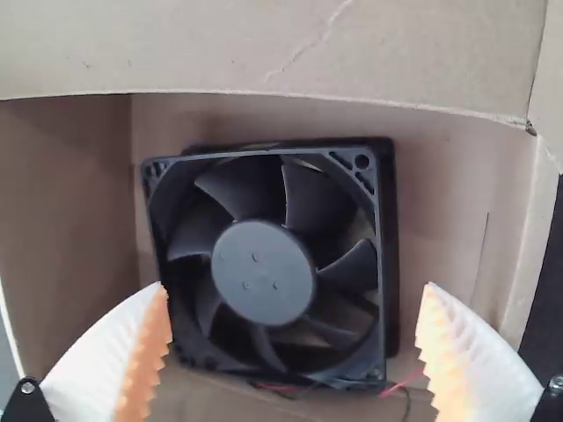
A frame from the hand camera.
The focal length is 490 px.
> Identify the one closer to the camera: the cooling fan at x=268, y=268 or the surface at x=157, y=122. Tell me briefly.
The cooling fan at x=268, y=268 is closer.
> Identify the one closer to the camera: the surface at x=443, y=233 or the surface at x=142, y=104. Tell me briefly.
The surface at x=443, y=233 is closer.
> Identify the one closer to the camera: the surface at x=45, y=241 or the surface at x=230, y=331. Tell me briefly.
The surface at x=45, y=241 is closer.
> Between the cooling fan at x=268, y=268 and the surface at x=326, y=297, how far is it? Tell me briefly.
The distance is about 2.5 cm.
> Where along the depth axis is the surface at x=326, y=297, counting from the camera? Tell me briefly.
I'd estimate 18.1 cm.
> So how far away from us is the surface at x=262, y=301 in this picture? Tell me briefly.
18.0 cm or so.
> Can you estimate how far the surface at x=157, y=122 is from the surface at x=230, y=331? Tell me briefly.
Looks like 9.9 cm.
